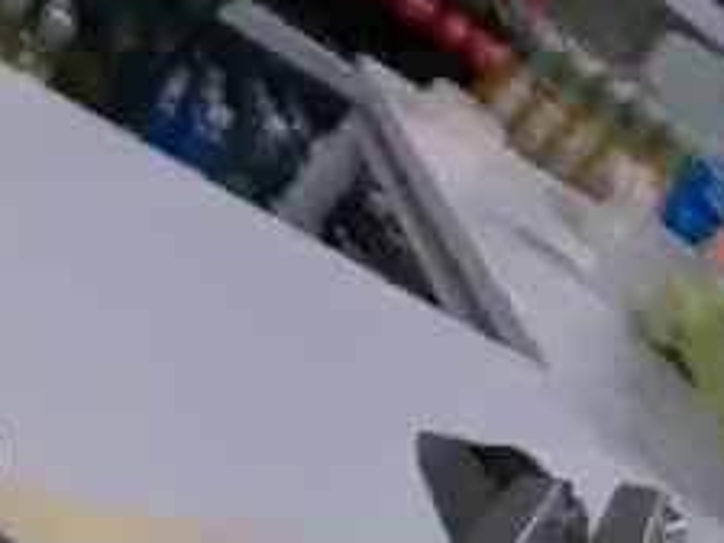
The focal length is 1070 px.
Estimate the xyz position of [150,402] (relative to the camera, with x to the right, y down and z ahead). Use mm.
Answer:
(-87, 53, 432)

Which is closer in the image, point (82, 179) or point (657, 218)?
point (82, 179)

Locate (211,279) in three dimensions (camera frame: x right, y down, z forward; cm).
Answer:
(-7.9, 0.4, 55.5)

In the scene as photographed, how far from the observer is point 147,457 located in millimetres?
403

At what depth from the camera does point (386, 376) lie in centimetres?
61.7

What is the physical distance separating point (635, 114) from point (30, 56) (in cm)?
91.5

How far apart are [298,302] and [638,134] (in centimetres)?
122.6

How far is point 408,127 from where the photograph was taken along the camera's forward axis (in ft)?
3.870

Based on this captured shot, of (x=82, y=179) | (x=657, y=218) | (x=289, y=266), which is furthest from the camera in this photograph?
(x=657, y=218)

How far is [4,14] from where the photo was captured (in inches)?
50.53

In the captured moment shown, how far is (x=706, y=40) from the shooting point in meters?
2.042

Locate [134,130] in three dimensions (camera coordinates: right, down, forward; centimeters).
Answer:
(-30.2, -18.6, 138.1)

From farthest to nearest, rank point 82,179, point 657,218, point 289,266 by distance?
point 657,218 > point 289,266 > point 82,179

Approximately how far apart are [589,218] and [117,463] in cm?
99.0

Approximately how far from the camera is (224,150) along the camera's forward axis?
1.508 m

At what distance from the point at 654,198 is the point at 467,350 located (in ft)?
1.911

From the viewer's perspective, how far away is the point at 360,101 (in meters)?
1.279

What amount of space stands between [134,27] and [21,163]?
82.6 centimetres

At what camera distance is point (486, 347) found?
76.6cm

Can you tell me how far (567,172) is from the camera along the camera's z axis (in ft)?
5.640

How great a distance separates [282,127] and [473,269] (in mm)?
619

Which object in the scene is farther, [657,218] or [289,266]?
[657,218]
